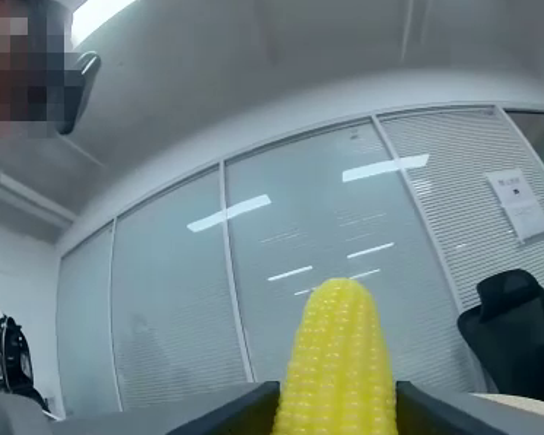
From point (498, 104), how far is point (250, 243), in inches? 87.4 in
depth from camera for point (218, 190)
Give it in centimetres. 156.6 cm
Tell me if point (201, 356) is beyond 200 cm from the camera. no
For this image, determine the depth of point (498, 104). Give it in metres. 1.209 m
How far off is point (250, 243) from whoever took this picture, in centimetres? 128.2 cm
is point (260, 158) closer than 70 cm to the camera no
